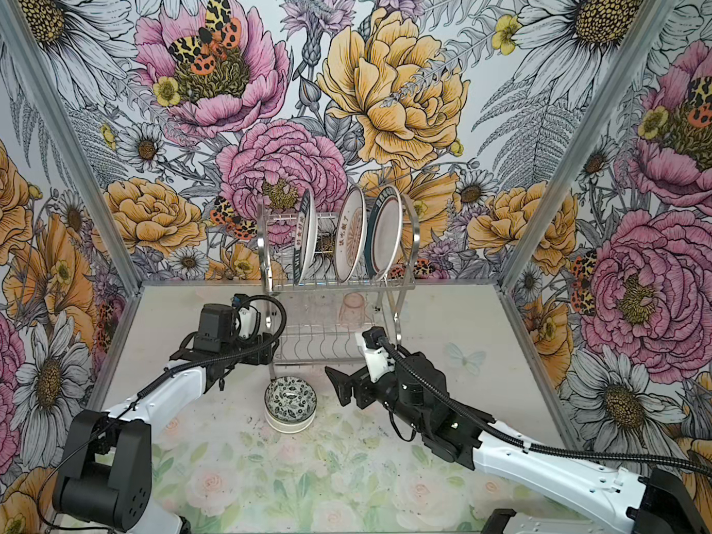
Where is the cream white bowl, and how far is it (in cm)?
(299, 426), 86.1 cm
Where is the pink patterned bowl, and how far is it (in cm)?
(289, 398), 92.4 cm
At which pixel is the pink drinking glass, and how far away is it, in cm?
(350, 309), 103.1 cm
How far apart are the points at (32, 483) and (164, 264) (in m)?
0.682
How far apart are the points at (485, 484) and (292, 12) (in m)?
1.048
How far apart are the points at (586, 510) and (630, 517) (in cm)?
4.8
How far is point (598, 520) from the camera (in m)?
0.458
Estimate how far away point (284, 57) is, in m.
0.821
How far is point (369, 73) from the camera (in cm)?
84.1
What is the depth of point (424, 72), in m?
0.843
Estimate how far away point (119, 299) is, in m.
1.214
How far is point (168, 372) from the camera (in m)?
0.588
